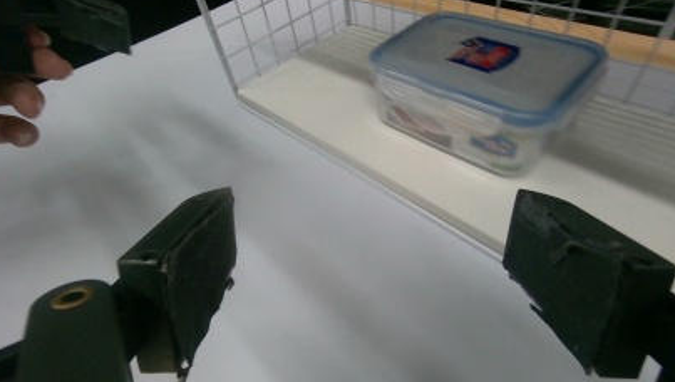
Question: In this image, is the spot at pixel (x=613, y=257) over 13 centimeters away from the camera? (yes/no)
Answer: No.

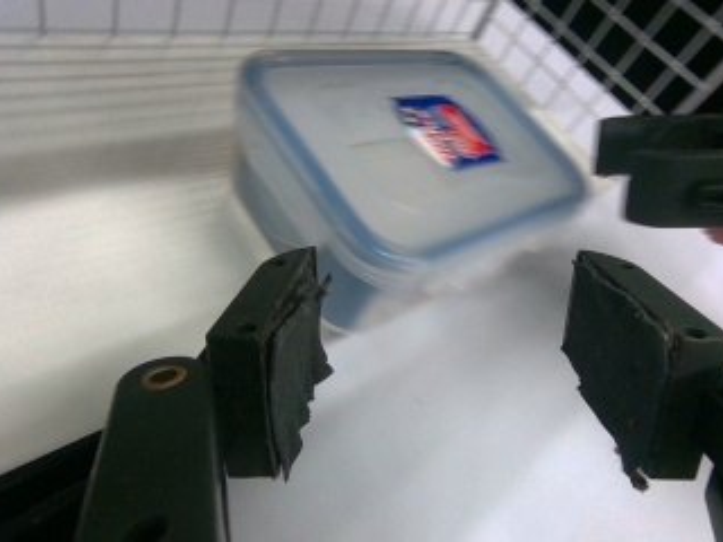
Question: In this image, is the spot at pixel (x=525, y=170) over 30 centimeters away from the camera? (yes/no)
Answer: No.

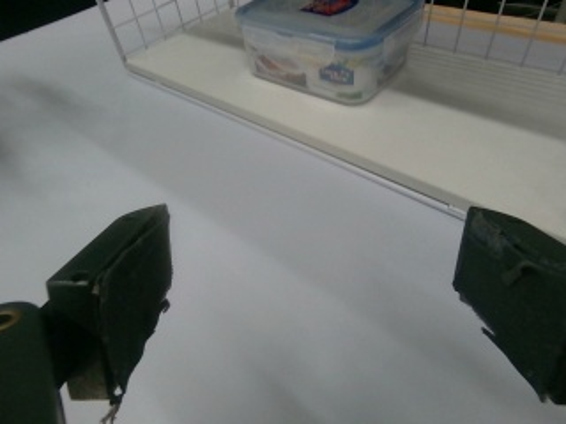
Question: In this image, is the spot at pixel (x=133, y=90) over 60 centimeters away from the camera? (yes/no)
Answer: No.

